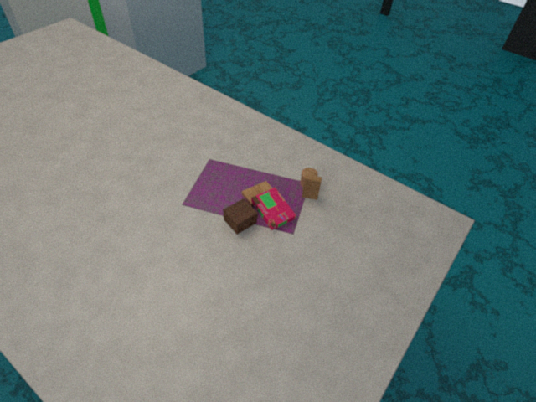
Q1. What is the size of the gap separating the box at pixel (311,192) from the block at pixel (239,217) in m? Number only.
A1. 0.16

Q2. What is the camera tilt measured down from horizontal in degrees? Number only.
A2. 48

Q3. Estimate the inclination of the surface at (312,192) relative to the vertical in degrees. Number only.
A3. 0

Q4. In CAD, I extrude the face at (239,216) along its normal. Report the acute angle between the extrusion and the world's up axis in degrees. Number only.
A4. 1

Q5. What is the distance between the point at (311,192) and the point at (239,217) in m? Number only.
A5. 0.23

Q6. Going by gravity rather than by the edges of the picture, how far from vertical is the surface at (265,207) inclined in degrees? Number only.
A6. 82

